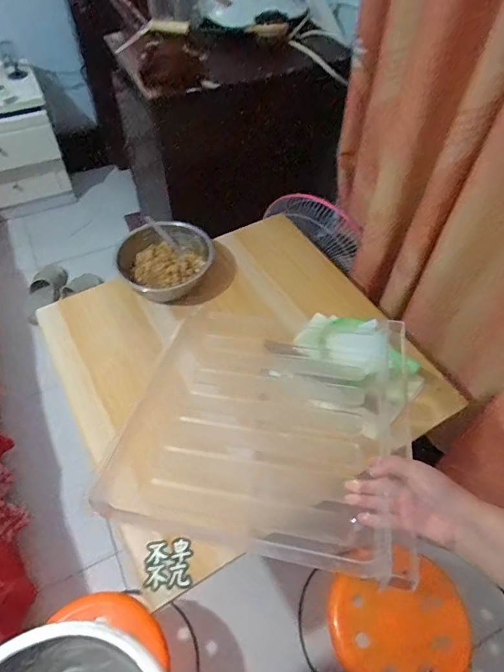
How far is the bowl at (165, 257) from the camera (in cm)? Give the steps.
Edge pixels: (115, 260), (213, 260)
Real span: about 23.8 cm
Span in the image = 213 - 115 = 98 px
Focal length: about 440 px
Depth = focal length * real span / span in the image = 440 * 23.8 / 98 = 106.9 cm
